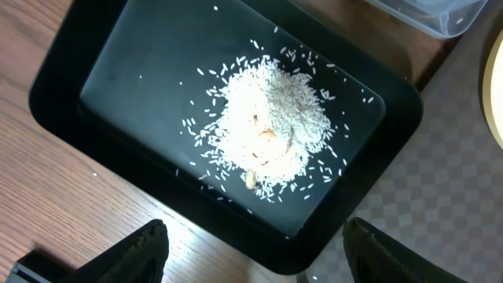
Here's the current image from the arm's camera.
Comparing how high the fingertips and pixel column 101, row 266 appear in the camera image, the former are higher.
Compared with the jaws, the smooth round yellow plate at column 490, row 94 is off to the right.
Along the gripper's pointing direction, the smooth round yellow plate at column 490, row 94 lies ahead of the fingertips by 13.8 cm.
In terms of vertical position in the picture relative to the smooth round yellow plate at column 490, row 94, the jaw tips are further down.
